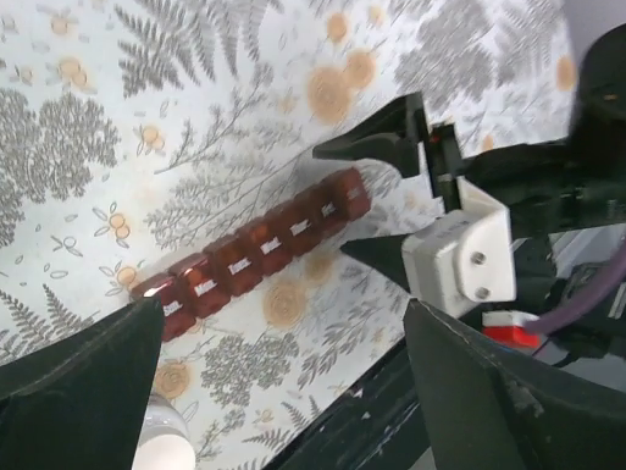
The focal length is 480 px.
**In this picture, how far from the camera is the spot at column 125, row 222?**
30.6 centimetres

**In this picture, how far from the camera is the spot at column 120, row 93?**
30.0 centimetres

**In this picture, how far from the camera is the containers @ column 254, row 255?**
33.8 centimetres

**In this picture, how far from the camera is the spot at column 341, row 7?**
39.6 centimetres

**In this picture, how far from the camera is the spot at column 575, row 436?**
6.4 centimetres

**In this picture, how far from the camera is the spot at column 6, row 165?**
26.5 centimetres

**How much deeper does the spot at column 35, row 274 sit in the image than the spot at column 54, row 361?**
18.8 centimetres

